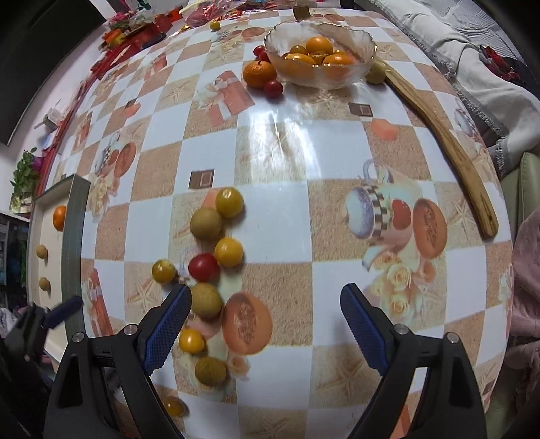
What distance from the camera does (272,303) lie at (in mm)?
153

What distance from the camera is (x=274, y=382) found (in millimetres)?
138

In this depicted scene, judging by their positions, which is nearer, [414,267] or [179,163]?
[414,267]

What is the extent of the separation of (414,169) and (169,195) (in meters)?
0.24

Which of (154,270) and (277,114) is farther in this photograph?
(277,114)

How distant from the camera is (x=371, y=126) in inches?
6.57

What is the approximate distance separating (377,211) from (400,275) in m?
0.06

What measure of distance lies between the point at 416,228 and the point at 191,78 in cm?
33.2

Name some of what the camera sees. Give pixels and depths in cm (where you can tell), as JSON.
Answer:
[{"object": "checkered tablecloth", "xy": [279, 162], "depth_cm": 17.5}, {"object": "tray", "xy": [72, 243]}]

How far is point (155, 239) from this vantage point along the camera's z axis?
18.3 cm

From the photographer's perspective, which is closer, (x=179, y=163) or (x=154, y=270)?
(x=154, y=270)

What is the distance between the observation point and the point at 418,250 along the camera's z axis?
0.452 feet

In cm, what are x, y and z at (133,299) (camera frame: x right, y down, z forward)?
(-13.5, 7.0, 17.5)

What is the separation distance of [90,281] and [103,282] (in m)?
0.03

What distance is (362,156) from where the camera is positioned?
162 mm

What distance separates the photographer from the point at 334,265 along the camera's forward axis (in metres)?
0.15

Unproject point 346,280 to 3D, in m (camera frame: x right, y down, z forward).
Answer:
(0.061, 0.038, 0.146)

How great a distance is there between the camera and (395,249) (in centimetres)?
14.3
